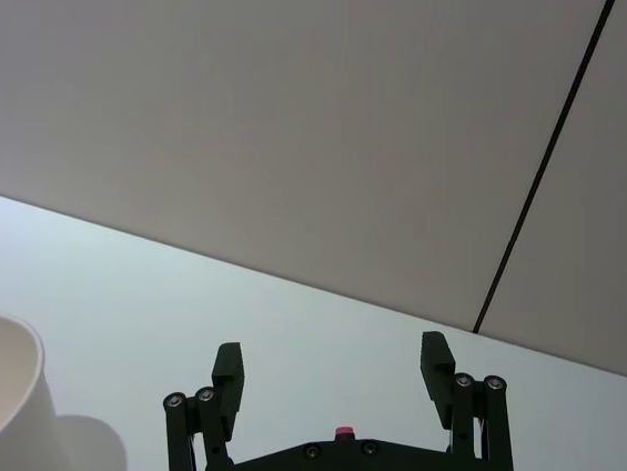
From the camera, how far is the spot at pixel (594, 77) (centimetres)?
Approx. 23.7 cm
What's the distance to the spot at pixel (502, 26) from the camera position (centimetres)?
Approx. 24.0 cm
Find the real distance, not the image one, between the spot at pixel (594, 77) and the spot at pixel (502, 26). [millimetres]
Approx. 59 mm
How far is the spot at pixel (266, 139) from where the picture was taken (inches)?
Approx. 13.8 in
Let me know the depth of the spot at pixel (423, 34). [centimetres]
Approx. 25.9 cm
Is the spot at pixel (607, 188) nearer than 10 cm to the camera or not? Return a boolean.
False
